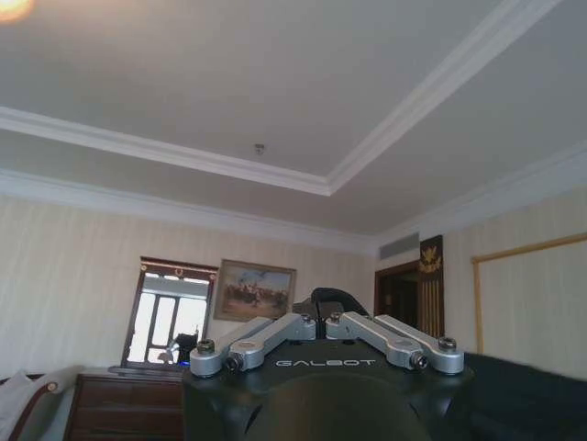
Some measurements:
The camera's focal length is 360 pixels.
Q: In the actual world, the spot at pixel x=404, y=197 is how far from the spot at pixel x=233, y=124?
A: ~1.53 m
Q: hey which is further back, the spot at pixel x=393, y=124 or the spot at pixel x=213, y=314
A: the spot at pixel x=213, y=314
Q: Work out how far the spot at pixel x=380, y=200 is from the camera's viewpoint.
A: ~3.13 m
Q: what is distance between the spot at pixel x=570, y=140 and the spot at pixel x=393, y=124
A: ~0.99 m
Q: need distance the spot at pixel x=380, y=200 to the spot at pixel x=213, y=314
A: ~1.90 m
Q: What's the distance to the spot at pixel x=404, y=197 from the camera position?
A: ~3.02 m
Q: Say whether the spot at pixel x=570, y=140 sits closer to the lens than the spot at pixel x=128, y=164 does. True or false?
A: true
